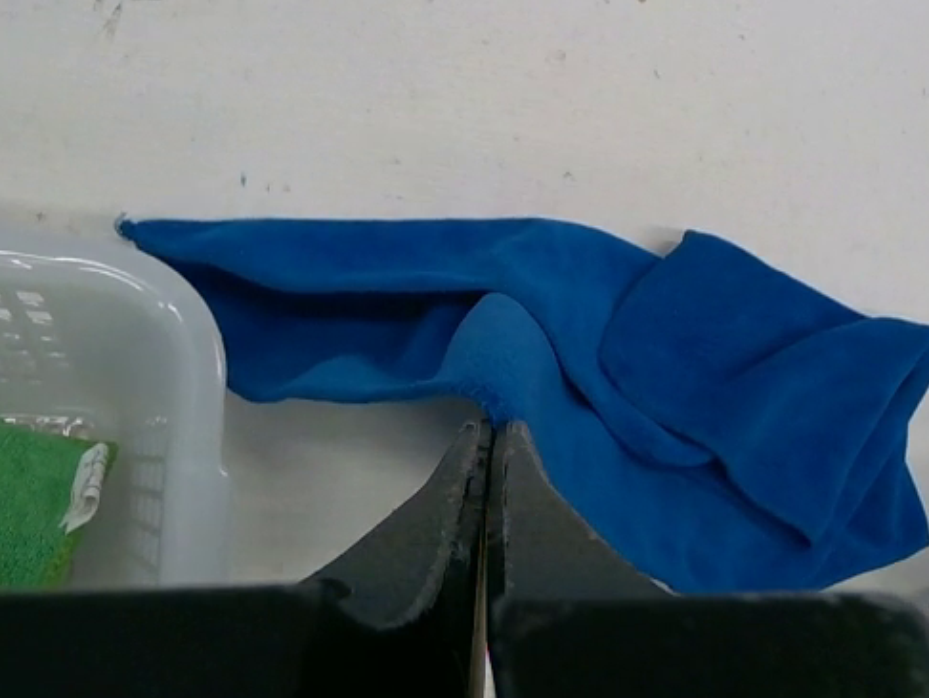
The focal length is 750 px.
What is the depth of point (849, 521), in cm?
38.8
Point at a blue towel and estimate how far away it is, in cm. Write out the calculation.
Location: (715, 412)
Edge pixels: (235, 221), (921, 507)
Size in the image = sqrt((921 - 235)**2 + (507 - 221)**2) = 743 px
Actual size ~ 37.9 cm
Depth = focal length * actual size / size in the image = 750 * 37.9 / 743 = 38.3 cm
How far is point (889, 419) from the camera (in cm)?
39.0
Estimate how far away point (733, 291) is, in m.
0.393
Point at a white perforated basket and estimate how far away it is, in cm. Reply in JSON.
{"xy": [79, 335], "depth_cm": 23.1}
